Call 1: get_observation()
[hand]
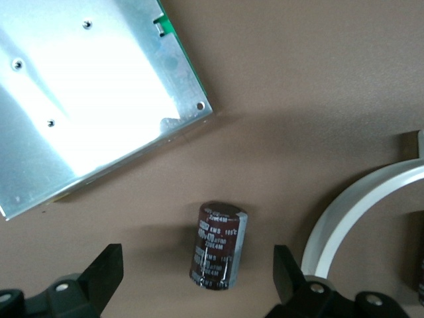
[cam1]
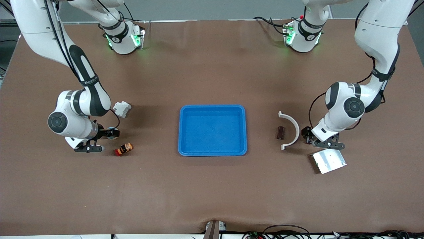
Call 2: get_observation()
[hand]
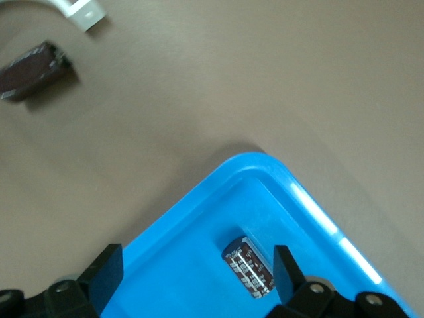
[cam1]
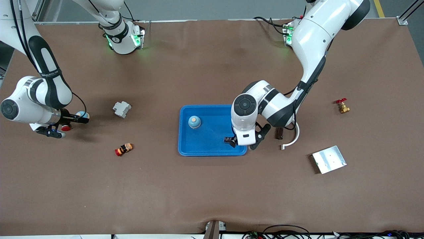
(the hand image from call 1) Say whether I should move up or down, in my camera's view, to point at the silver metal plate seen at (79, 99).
I'd say up.
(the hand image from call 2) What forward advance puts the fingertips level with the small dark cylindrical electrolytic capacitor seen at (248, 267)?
Around 5.6 cm to go.
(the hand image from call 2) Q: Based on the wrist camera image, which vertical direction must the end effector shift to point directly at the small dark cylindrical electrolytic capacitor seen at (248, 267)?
Shift down.
